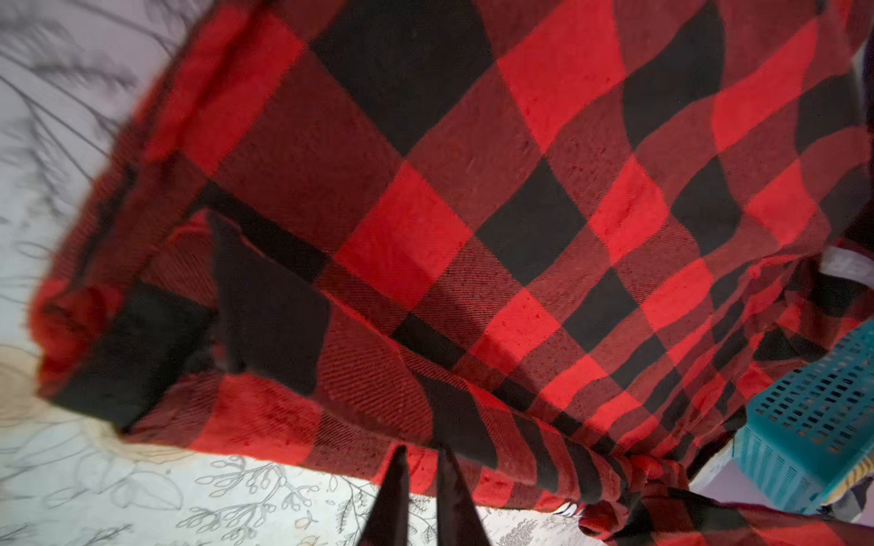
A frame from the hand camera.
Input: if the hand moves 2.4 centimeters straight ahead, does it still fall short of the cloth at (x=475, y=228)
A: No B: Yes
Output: B
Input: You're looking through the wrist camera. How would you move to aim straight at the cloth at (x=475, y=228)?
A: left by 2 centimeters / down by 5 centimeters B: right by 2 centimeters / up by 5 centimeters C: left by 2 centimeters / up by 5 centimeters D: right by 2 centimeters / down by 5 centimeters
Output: B
